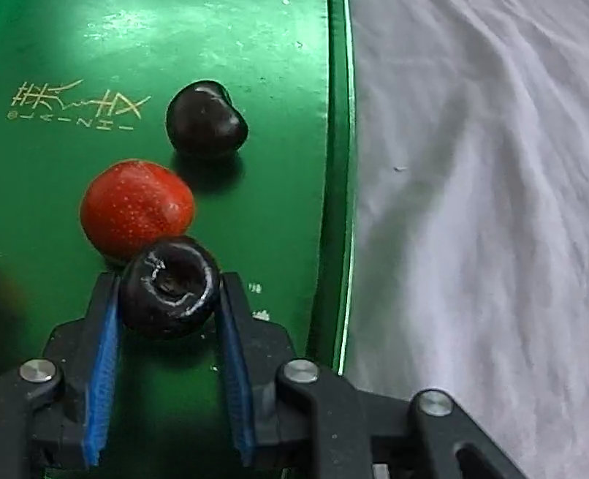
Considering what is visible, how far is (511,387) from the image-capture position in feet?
0.44

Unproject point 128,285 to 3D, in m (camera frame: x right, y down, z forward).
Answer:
(-0.039, 0.012, 0.103)

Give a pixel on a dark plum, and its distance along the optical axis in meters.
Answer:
[172,286], 0.106 meters

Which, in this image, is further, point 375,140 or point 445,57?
point 445,57

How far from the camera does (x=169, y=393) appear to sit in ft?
0.41

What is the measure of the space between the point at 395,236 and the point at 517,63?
0.13 meters

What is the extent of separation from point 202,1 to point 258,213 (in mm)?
128

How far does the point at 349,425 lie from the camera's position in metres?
0.07

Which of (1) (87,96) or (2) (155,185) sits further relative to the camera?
(1) (87,96)

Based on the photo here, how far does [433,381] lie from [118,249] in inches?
4.13

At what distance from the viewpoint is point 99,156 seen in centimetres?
15.6

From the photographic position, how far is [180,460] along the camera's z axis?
0.380 ft

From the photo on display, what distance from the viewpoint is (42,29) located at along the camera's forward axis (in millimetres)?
184

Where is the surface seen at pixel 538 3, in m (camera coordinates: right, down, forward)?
(0.181, -0.145, 0.247)

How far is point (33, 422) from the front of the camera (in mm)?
65

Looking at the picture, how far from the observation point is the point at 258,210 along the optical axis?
6.13 inches

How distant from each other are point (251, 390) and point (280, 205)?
0.282 feet
